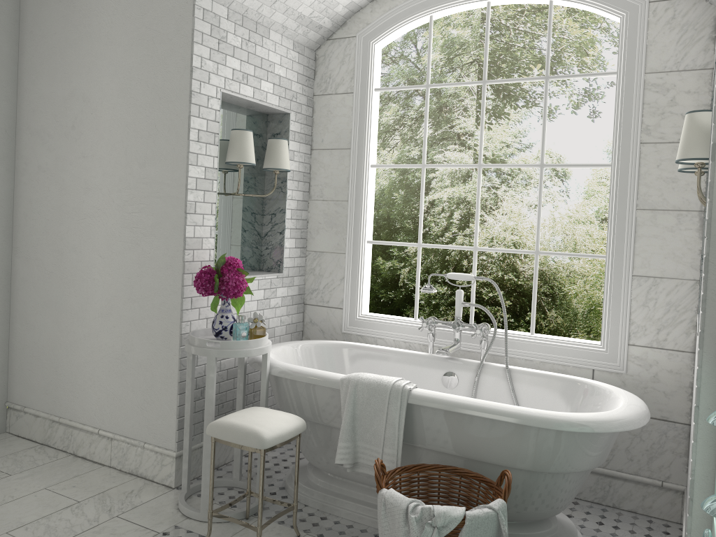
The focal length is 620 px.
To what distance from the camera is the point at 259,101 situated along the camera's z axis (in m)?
3.89

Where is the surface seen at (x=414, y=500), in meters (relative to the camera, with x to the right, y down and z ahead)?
(0.21, 0.96, 2.31)

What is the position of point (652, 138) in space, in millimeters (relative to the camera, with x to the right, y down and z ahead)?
(1605, -566, 3383)

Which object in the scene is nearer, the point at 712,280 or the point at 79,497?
the point at 712,280

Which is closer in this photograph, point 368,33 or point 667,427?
point 667,427

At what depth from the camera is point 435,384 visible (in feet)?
12.0

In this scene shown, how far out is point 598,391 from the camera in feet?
10.4

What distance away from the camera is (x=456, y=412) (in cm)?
282

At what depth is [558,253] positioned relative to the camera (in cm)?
365

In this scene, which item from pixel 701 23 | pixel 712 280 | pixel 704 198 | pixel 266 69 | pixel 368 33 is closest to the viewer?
pixel 712 280

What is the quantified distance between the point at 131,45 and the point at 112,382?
6.52 feet

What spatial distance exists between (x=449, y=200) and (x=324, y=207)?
520 cm

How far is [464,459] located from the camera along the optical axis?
2.87 metres

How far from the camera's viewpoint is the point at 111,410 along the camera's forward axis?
145 inches

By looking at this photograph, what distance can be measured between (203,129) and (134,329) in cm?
122

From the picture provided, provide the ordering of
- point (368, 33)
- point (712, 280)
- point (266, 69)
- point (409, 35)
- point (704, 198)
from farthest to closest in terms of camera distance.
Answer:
point (409, 35) → point (368, 33) → point (266, 69) → point (704, 198) → point (712, 280)

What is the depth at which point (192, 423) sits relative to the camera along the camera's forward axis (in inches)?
132

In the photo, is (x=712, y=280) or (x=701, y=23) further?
(x=701, y=23)

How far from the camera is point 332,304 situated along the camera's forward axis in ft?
14.3

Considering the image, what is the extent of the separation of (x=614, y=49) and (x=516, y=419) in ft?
23.1

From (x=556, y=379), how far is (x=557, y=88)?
6.18m

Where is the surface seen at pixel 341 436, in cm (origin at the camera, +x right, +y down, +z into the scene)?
(-8, 91, 291)

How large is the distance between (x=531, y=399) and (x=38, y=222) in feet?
10.6
